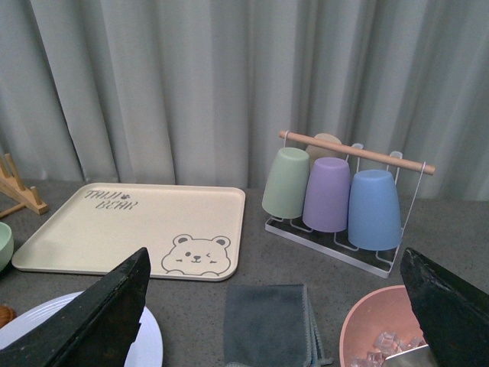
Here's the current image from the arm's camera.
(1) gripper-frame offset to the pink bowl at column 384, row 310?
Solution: Right: 15.4 centimeters / down: 23.0 centimeters / forward: 15.7 centimeters.
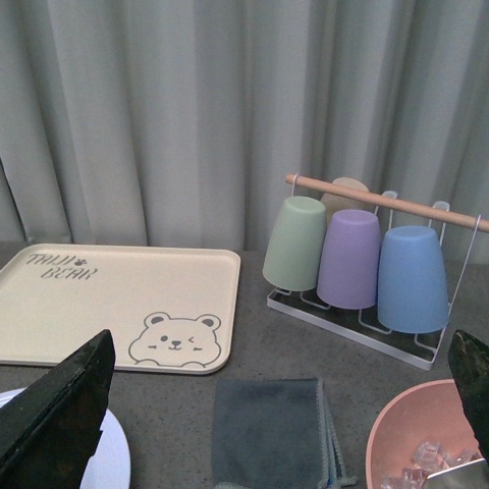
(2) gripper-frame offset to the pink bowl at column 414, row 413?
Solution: Right: 14.1 centimeters / down: 22.6 centimeters / forward: 15.5 centimeters.
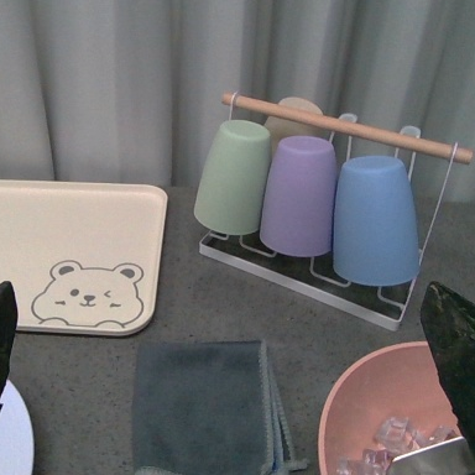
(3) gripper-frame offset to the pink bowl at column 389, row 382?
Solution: Right: 15.0 centimeters / down: 23.1 centimeters / forward: 15.8 centimeters.
